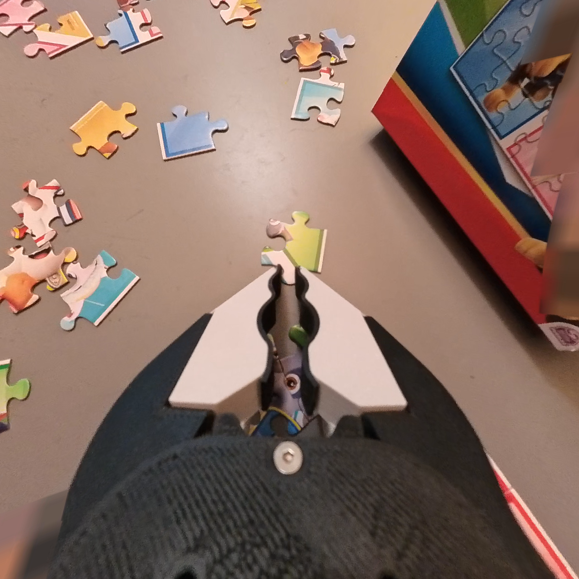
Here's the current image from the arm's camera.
From the camera's point of view, how much farther is pixel column 18, row 78 than pixel column 7, row 395, in centimetres? Number only. Answer: 4.8
depth from camera for pixel column 373, row 96
In centimetres, please. Number only. Answer: 18.3
Is pixel column 18, row 61 or is pixel column 18, row 225 the farther one from the camera? Answer: pixel column 18, row 61
Now find how far pixel column 48, row 228 is from pixel column 18, row 78. In centimetres, please. Number only. Answer: 13.6
How far does pixel column 48, row 228 lie from the point of view of this shot, in centimetres? Number only. Answer: 16.4
